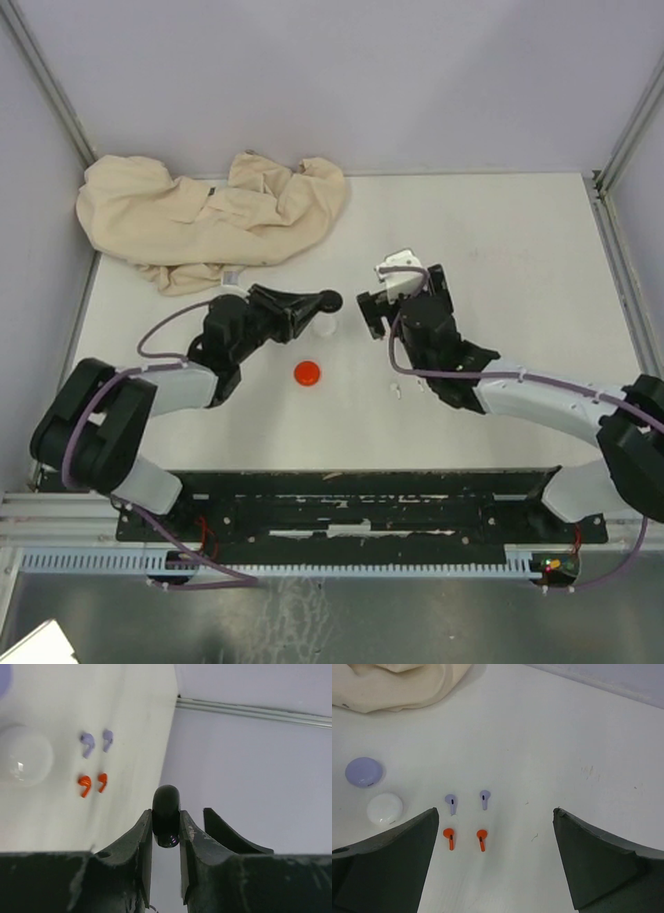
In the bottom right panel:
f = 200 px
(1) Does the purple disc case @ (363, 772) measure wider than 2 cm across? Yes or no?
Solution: yes
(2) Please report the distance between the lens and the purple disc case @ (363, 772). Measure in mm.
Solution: 302 mm
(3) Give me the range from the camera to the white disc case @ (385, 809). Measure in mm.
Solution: 289 mm
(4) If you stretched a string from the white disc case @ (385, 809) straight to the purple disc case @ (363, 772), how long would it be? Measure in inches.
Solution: 2.8 in
